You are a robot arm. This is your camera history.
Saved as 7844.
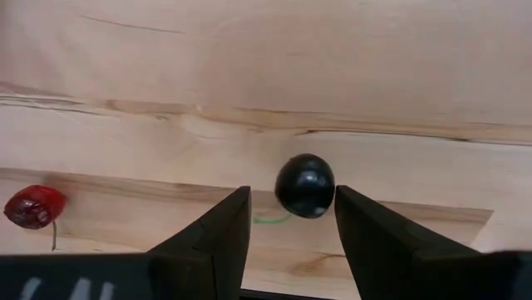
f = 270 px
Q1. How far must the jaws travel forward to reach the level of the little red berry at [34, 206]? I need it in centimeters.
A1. 2.2

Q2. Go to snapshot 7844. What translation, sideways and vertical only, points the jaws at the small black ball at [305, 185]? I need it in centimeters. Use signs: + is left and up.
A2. (-0.3, 0.5)

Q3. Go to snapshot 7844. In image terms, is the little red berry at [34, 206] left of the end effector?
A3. Yes.

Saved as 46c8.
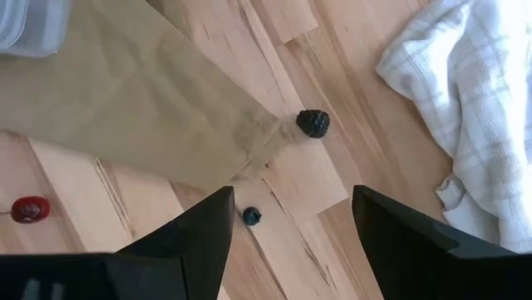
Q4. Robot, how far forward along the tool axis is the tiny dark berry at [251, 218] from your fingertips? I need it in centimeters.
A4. 9.4

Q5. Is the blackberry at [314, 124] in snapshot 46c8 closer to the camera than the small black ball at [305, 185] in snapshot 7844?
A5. No.

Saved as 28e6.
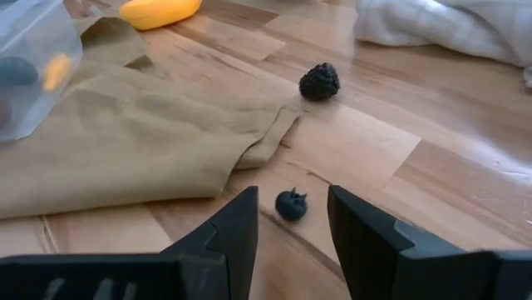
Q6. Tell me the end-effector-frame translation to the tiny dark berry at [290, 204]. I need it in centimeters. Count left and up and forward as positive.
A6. (0.2, -1.1, 1.2)

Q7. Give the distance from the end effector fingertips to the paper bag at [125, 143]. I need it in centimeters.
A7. 13.2

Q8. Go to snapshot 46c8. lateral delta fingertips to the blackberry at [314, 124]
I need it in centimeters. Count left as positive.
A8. -2.3

